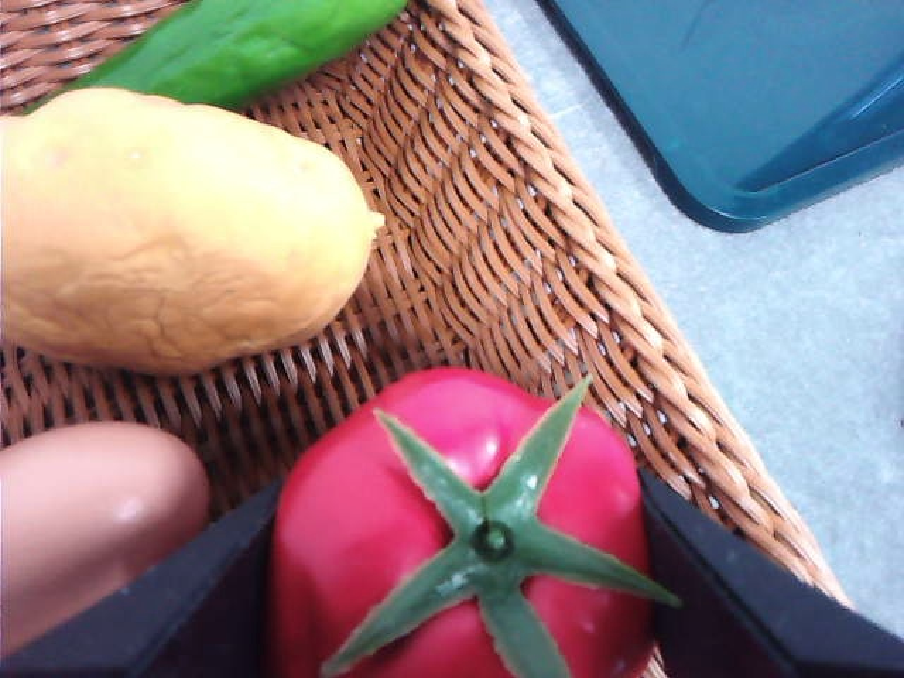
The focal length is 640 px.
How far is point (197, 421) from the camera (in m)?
0.176
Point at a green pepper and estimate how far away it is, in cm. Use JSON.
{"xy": [221, 52], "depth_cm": 17.1}
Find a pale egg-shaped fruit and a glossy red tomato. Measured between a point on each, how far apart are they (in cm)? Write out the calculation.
Pale egg-shaped fruit: at (184, 239), depth ≈ 13.4 cm
Glossy red tomato: at (359, 526), depth ≈ 10.2 cm
Offset across the image ≈ 6.5 cm
Depth offset = 13.4 - 10.2 = 3.2 cm
Straight-line distance = √(offset across the image² + depth offset²) = √(6.5² + 3.2²) = 7.2 cm
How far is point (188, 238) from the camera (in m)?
0.134
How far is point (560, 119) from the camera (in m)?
0.242
